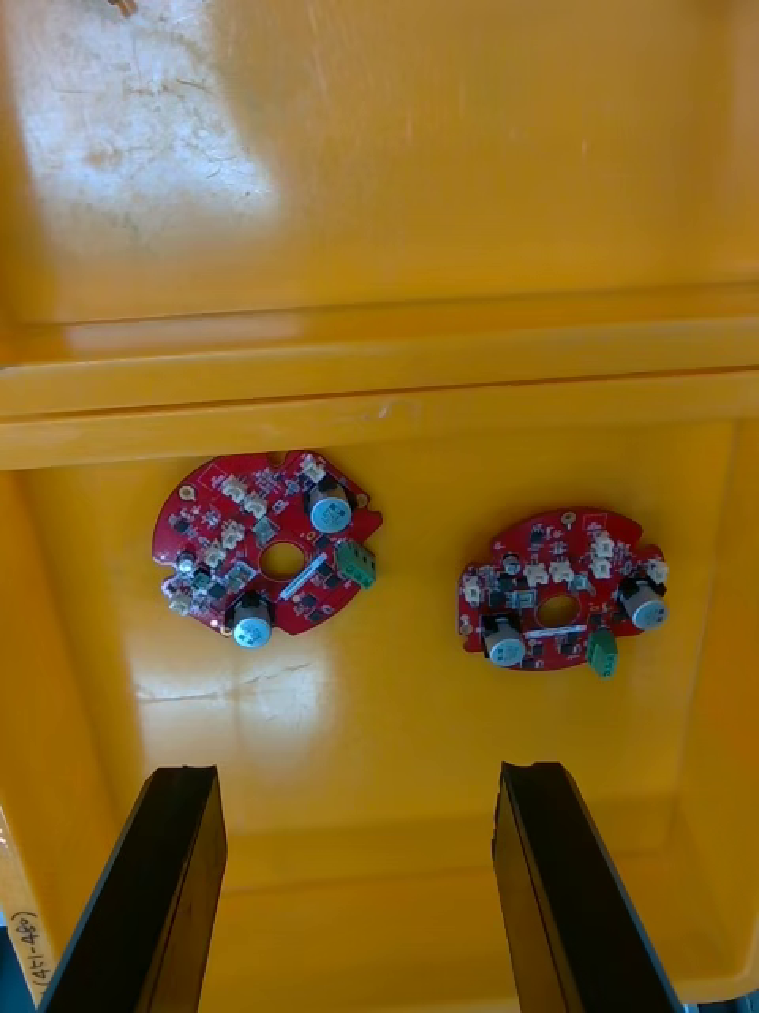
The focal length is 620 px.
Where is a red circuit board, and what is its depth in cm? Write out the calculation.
Location: (198, 515)
Endpoints: (154, 542), (362, 542)
Size in the image = 362 - 154 = 208 px
Actual size ~ 8.6 cm
Depth = focal length * actual size / size in the image = 620 * 8.6 / 208 = 25.6 cm
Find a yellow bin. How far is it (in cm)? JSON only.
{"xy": [475, 273], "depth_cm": 23.5}
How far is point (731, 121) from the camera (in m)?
0.221
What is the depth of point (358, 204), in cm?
22.5
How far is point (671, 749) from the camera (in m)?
0.325
